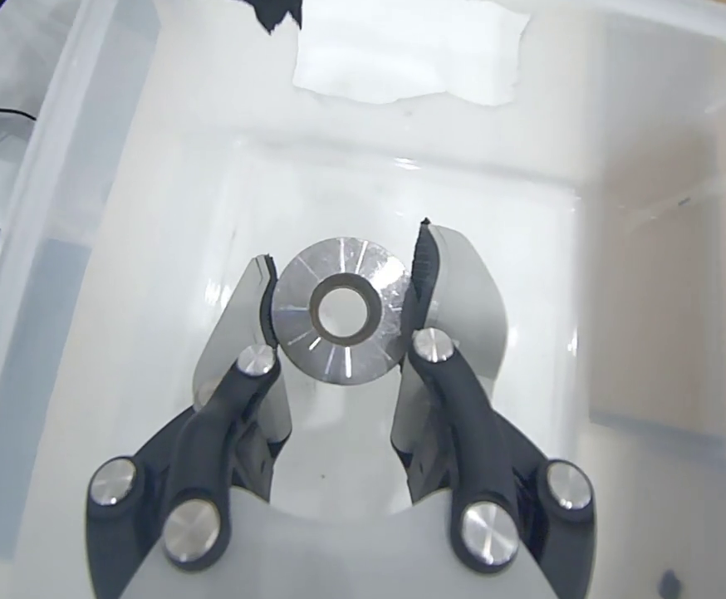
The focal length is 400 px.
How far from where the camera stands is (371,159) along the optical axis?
0.19 m

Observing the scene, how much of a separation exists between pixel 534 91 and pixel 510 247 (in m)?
0.07

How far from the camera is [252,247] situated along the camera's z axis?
17.8cm

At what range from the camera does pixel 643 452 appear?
143 mm

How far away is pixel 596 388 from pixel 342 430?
11.1cm

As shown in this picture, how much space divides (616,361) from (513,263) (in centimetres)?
5.8

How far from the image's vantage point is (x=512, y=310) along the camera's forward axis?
0.600 ft

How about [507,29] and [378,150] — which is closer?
[507,29]

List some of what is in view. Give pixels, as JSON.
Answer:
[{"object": "flat metal ring", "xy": [383, 276]}]

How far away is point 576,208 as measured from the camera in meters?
0.19

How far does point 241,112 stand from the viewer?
171 millimetres

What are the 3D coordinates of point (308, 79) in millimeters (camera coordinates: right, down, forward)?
(-22, -83, 143)

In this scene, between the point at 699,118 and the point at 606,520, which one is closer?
the point at 699,118

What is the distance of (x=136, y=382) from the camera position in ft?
0.55

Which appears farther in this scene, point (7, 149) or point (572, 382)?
point (7, 149)

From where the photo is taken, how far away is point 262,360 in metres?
0.09

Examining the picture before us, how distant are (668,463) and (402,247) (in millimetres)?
125

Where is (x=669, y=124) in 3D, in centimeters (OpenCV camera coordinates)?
(11.0, -6.2, 13.3)
